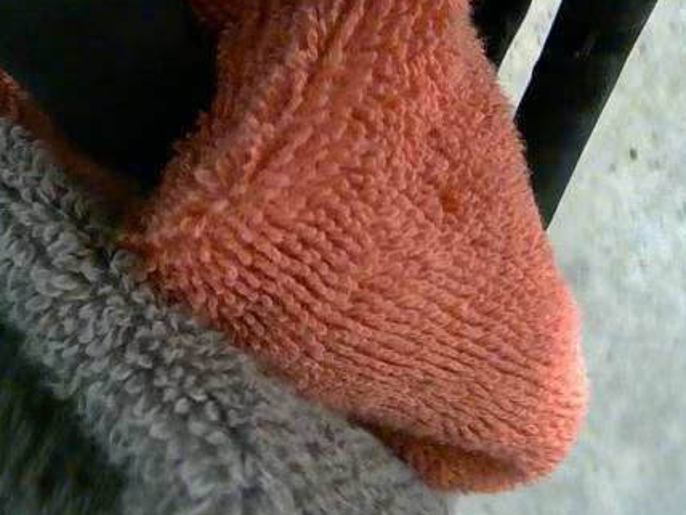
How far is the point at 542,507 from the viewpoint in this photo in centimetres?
50.4

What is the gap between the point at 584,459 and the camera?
50.6 centimetres

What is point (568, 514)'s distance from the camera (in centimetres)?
50.3

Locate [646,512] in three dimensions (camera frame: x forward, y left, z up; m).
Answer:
(0.501, -0.234, -0.196)

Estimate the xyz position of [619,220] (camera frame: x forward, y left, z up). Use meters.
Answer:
(0.520, -0.224, 0.030)

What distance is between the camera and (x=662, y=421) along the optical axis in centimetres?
50.6

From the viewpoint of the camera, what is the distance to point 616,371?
1.674ft

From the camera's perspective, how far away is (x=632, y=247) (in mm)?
518

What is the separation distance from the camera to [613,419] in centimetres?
50.7

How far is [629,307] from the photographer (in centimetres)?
51.4

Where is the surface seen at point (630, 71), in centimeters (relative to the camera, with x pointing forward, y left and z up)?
(52.9, -24.0, 15.5)

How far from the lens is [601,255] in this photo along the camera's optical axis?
0.518 metres
